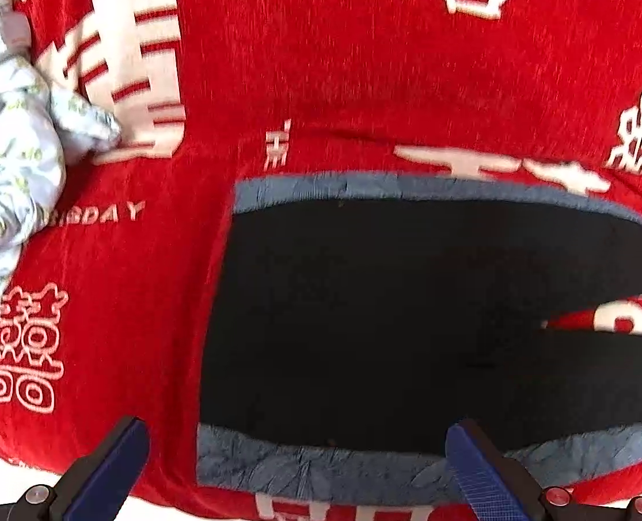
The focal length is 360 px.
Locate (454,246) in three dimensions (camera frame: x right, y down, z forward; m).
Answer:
(0.147, -0.019, 0.376)

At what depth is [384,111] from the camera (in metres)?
0.446

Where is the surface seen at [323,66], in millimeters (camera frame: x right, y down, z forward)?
(7, -251, 411)

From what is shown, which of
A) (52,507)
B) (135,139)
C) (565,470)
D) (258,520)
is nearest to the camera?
(52,507)

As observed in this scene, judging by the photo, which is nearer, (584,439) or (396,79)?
(584,439)

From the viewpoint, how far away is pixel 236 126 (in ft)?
1.634

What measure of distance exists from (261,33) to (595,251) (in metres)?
0.511

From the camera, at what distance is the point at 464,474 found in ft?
0.306

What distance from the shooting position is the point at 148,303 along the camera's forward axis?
377mm

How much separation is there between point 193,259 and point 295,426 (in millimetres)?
232

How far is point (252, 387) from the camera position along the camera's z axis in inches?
12.34

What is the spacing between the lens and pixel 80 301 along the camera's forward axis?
0.371 metres

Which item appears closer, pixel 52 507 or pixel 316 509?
pixel 52 507

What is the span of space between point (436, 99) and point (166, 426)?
0.508 meters

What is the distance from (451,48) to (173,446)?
562 mm

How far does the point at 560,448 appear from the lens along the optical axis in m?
0.267

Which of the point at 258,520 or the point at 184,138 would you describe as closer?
the point at 258,520

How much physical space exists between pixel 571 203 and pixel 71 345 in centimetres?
68.5

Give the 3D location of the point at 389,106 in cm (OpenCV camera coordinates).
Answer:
(9.2, -20.7, 43.8)

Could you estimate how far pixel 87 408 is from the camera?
320mm

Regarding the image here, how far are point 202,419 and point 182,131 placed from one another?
17.01 inches

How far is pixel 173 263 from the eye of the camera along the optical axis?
1.331ft

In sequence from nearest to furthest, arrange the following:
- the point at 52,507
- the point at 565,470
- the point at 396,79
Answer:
the point at 52,507 → the point at 565,470 → the point at 396,79
